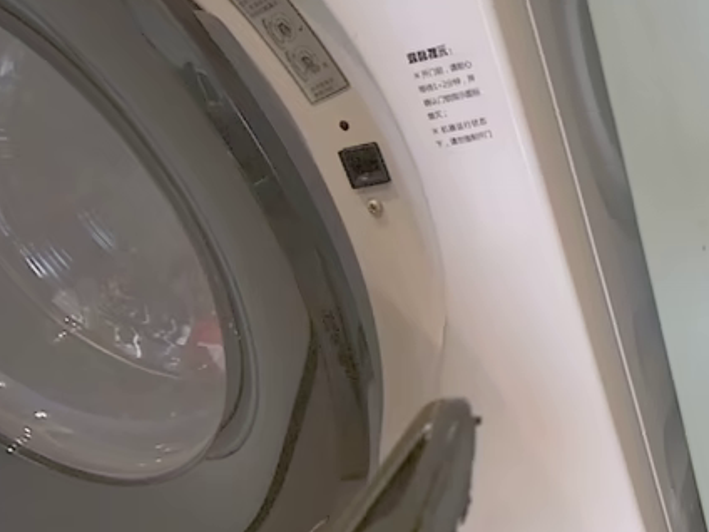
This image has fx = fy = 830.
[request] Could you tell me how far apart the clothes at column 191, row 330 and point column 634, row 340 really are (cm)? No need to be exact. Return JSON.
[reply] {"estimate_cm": 27}
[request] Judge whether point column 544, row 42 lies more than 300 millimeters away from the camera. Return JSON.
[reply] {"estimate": true}
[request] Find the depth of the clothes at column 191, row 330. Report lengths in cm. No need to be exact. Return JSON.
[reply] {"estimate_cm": 55}
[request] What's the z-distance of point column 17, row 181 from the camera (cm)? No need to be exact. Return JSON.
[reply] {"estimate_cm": 56}
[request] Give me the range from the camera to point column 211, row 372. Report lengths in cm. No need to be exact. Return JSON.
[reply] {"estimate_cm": 55}
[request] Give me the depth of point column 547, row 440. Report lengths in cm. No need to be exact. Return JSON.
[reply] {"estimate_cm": 47}
